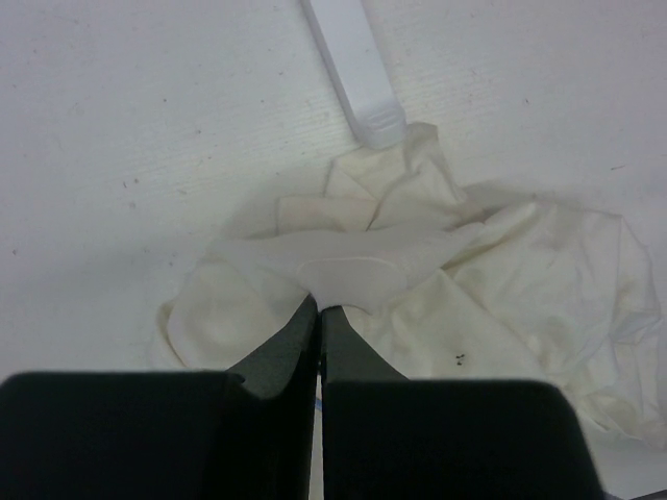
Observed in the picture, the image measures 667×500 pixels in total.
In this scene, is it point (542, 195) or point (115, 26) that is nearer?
point (115, 26)

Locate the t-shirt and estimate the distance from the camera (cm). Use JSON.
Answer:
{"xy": [500, 281], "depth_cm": 24.0}

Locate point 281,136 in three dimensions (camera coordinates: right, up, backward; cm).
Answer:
(-3.8, 7.6, -26.6)

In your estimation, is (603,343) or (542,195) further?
(542,195)

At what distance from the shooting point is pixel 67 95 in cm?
25.3

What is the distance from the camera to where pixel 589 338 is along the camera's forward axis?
251mm

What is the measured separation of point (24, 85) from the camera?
0.822 ft

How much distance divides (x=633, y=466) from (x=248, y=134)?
396 mm

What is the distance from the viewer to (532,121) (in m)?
0.276

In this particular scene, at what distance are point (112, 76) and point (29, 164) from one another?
0.256ft

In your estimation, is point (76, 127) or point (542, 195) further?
point (542, 195)

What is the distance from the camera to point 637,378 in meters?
0.313

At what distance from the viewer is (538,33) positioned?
266 mm

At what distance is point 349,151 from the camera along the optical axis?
271 mm

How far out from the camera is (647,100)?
279mm

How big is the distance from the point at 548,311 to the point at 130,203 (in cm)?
27.5

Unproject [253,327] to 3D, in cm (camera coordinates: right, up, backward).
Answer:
(-5.0, -4.3, -23.3)

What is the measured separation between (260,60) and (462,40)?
13.2cm
